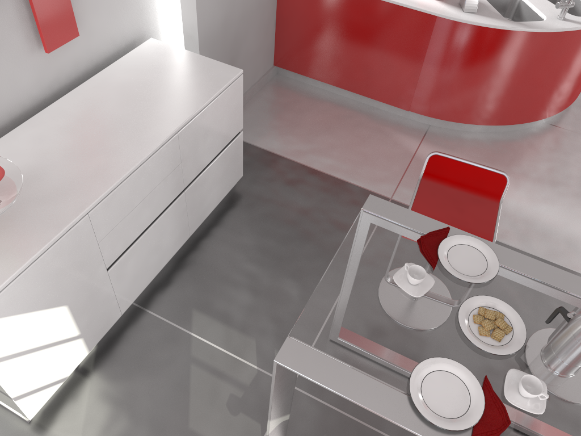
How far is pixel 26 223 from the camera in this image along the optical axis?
6.24ft

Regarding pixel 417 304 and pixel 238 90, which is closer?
pixel 417 304

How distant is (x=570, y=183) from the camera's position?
11.9 ft

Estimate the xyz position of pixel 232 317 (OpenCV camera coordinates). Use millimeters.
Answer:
(-309, 534, 2696)

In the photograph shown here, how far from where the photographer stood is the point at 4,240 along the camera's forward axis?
6.05ft

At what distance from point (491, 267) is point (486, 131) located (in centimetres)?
252

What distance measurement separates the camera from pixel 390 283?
169cm

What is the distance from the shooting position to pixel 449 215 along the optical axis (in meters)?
2.29

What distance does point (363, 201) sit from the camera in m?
3.35

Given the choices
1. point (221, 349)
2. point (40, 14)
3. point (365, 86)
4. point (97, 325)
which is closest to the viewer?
point (40, 14)

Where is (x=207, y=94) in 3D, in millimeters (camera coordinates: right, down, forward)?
(-417, -624, 2544)

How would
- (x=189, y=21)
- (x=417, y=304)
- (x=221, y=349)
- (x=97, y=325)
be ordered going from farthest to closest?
(x=189, y=21)
(x=221, y=349)
(x=97, y=325)
(x=417, y=304)

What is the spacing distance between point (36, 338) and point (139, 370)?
1.98 ft

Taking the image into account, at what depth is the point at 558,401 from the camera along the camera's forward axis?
4.76ft

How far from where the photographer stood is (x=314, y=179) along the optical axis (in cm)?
347

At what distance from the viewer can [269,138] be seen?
3.73 metres

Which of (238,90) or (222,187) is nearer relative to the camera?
(238,90)

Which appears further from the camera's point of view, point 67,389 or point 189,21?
point 189,21

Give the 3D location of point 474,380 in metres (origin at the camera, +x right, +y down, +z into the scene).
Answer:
(0.53, 0.47, 1.46)

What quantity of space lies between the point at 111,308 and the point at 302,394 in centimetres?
101

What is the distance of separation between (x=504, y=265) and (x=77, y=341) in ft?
6.00

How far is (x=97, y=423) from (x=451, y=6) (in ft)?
10.8

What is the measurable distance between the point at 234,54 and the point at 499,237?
85.8 inches
